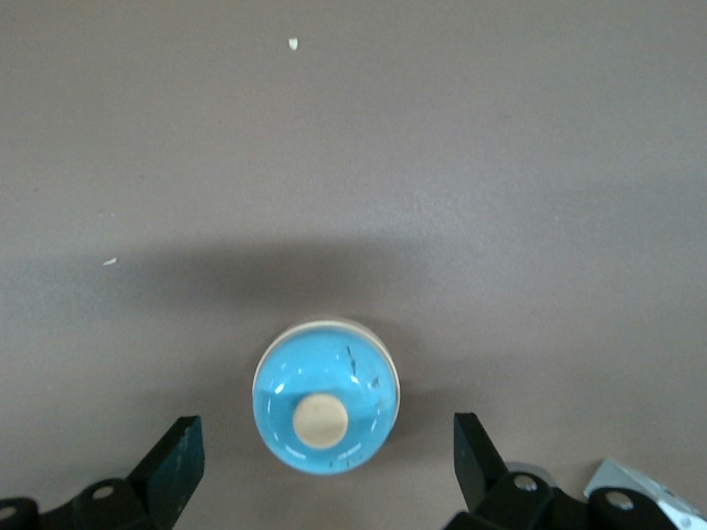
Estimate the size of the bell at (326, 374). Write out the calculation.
True span ~ 6.0 cm
Opposite edges: (326, 320), (326, 474)
Apparent span = 474 - 320 = 154 px
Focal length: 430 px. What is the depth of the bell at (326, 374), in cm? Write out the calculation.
Distance from the camera = focal length * true span / apparent span = 430 * 6.0 / 154 = 16.8 cm
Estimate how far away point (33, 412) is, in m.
0.19
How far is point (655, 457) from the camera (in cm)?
19.5
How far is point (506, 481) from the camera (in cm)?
10.5
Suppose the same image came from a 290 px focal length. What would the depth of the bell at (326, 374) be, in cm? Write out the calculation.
Distance from the camera = focal length * true span / apparent span = 290 * 6.0 / 154 = 11.3 cm
